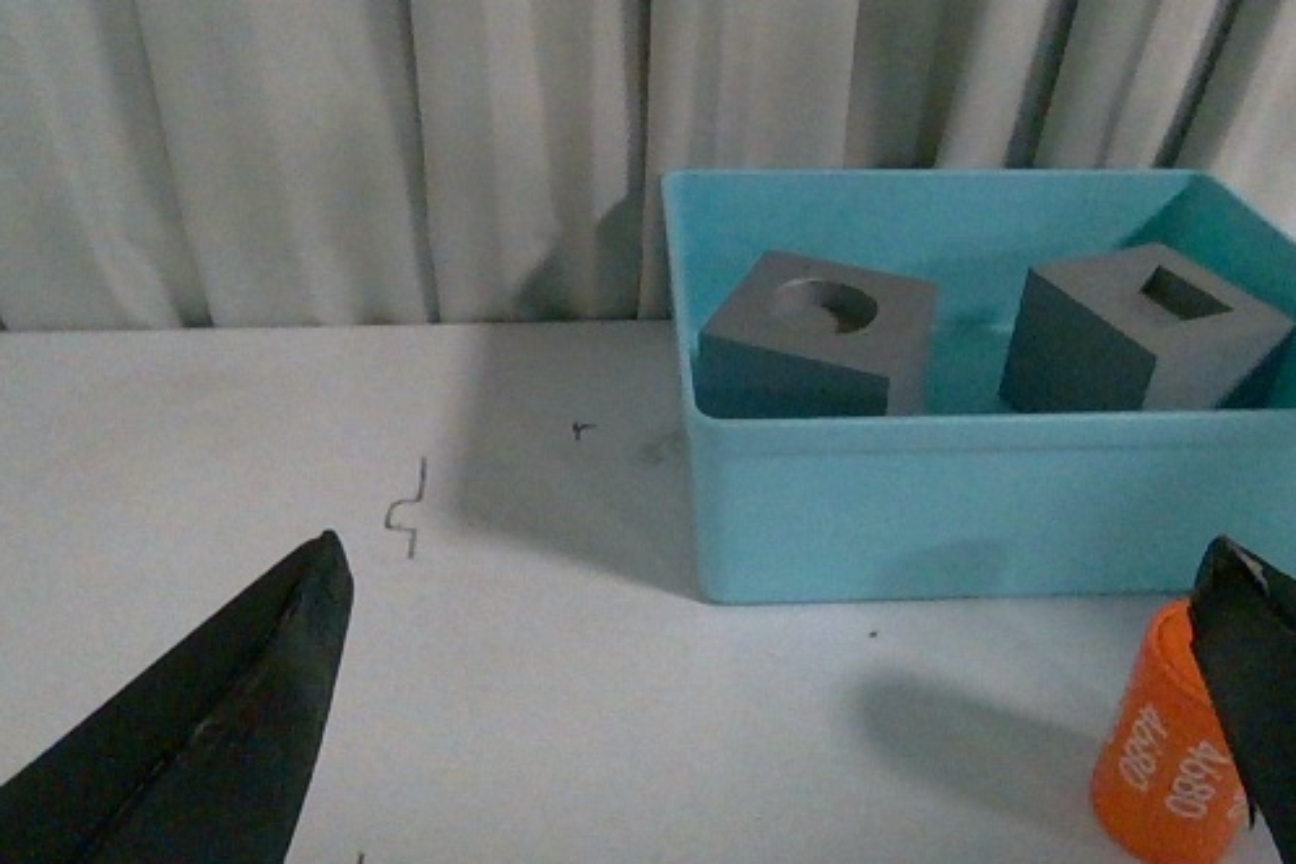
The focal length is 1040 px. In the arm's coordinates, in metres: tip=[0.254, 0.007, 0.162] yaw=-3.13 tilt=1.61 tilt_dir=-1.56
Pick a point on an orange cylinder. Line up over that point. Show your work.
Orange cylinder: at (1167, 795)
Where the gripper would land: below the image
Error right in the image ≈ 0.159 m
Error up in the image ≈ 0.136 m
Image right, in the arm's axes = (cos(yaw), sin(yaw)) = (cos(-3.13), sin(-3.13)) = (-1.000, -0.012)
Image up, in the arm's axes = (-sin(yaw), cos(yaw)) = (0.012, -1.000)
Move = error right * image right + error up * image up = 0.159 * (-1.000, -0.012) + 0.136 * (0.012, -1.000) = (-0.157, -0.138) m
Goal = tip + move = (0.254, 0.007) + (-0.157, -0.138) = (0.097, -0.131) m
Length of the move = sqrt((-0.157)^2 + (-0.138)^2) = 0.209 m
Lined up to begin with (within 0.02 m)? 0.209 >= 0.02, so no
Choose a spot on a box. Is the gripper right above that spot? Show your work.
Box: at (964, 498)
Where the gripper would land: below the image
Error right in the image ≈ 0.118 m
Error up in the image ≈ 0.245 m
Image right, in the arm's axes = (cos(yaw), sin(yaw)) = (cos(-3.13), sin(-3.13)) = (-1.000, -0.012)
Image up, in the arm's axes = (-sin(yaw), cos(yaw)) = (0.012, -1.000)
Move = error right * image right + error up * image up = 0.118 * (-1.000, -0.012) + 0.245 * (0.012, -1.000) = (-0.115, -0.246) m
Goal = tip + move = (0.254, 0.007) + (-0.115, -0.246) = (0.139, -0.239) m
Length of the move = sqrt((-0.115)^2 + (-0.246)^2) = 0.272 m
Lined up (within 0.02 m)? 0.272 >= 0.02, so no
